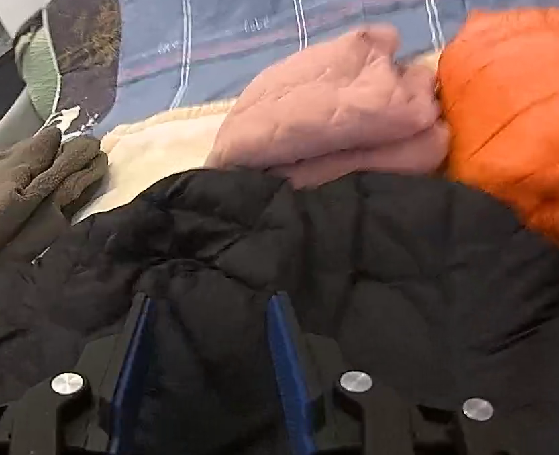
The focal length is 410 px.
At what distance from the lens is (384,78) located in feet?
1.028

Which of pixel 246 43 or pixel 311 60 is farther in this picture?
pixel 246 43

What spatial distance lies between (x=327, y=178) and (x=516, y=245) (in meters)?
0.175

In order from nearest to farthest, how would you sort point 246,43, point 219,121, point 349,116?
1. point 349,116
2. point 219,121
3. point 246,43

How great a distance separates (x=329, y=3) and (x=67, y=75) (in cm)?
96.0

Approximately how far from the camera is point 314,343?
3.86 inches

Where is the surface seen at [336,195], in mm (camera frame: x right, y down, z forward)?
(43, -23, 305)

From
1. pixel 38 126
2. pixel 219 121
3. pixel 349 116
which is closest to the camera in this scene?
pixel 349 116

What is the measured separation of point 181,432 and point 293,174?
0.229 meters

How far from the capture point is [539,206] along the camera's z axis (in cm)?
23.2

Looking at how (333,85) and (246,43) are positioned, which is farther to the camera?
(246,43)

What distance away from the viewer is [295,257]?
28.1cm

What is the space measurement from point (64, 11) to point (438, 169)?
1.389 metres

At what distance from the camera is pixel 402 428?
6.8cm

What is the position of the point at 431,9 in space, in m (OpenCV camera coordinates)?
(0.321, -0.422, 0.707)

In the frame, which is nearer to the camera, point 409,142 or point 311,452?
point 311,452

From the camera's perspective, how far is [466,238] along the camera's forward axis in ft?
0.790

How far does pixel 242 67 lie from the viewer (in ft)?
2.954

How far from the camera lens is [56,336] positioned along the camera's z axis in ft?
1.113

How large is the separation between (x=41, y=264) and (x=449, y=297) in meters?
0.425

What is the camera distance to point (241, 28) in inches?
36.11

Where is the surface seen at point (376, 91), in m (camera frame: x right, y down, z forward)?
(0.079, -0.105, 0.310)

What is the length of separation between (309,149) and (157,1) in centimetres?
93.1
